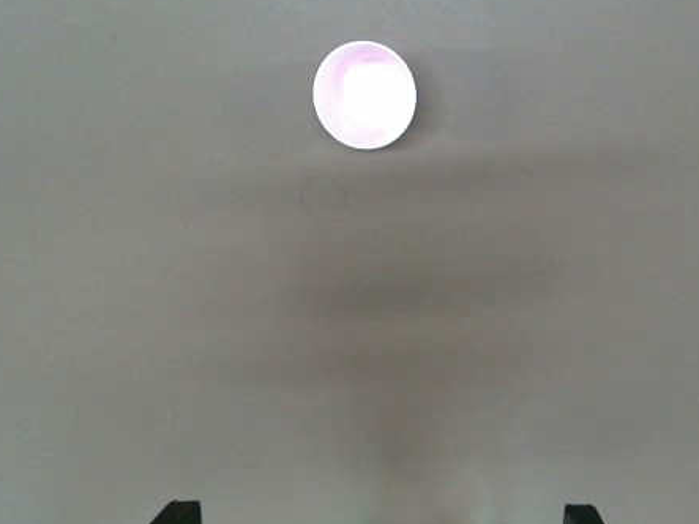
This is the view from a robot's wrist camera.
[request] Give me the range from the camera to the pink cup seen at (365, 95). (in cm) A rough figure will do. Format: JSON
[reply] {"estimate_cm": 50}
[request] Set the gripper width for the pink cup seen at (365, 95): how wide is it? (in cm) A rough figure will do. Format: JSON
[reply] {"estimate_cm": 8}
